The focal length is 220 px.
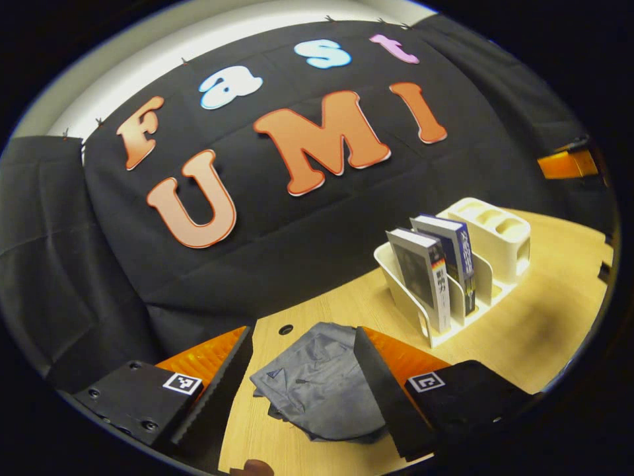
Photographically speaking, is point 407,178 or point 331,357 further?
point 407,178

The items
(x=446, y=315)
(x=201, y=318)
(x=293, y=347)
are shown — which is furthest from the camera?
(x=201, y=318)

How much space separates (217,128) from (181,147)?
0.15 m

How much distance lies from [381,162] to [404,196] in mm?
159

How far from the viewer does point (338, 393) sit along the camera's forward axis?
12.18 inches

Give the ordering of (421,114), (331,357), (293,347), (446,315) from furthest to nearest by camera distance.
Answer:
(421,114)
(293,347)
(331,357)
(446,315)

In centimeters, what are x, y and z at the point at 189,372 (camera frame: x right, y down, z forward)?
(-6.1, 7.6, 7.0)

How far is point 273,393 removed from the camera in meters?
0.35

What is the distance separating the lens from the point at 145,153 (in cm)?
54.4

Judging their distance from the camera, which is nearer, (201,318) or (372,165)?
(372,165)

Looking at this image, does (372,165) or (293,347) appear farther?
(372,165)

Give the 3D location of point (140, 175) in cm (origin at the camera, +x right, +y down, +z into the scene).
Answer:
(-66.3, -28.1, 56.4)

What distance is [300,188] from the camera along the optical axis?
631mm

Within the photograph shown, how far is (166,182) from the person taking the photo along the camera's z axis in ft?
1.93

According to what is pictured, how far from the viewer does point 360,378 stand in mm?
325

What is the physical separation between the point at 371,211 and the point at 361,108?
1.374 feet

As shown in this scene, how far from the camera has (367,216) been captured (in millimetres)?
701

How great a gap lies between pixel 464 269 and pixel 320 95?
707 mm

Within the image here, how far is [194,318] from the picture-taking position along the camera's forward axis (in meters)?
0.77

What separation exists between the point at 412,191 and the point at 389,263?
1.161 feet

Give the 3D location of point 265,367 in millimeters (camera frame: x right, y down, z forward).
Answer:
(-128, 391, 452)

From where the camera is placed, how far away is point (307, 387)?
34.9 cm

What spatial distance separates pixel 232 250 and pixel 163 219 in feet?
1.00
